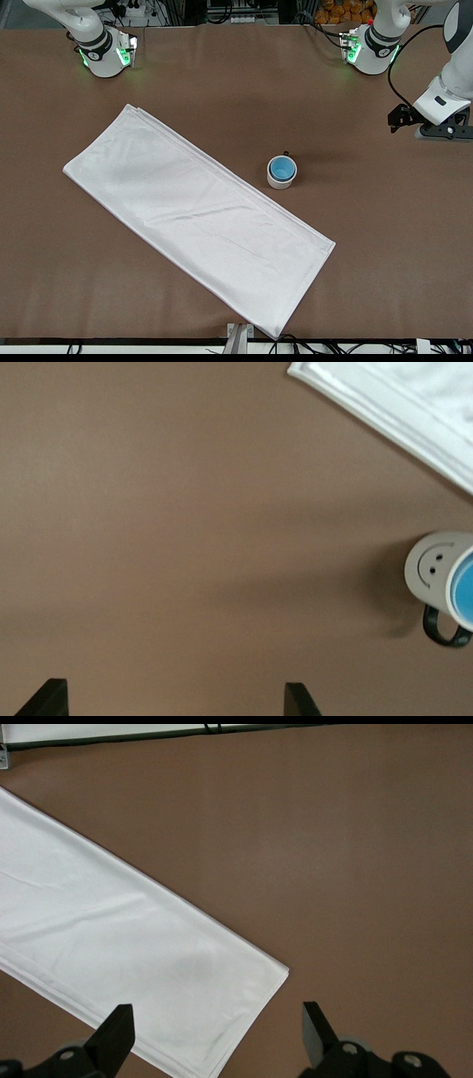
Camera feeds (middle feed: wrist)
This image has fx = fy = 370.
**Question:** Current distance from fingertips to the mug at (428, 566)?
**Answer:** 0.393 metres

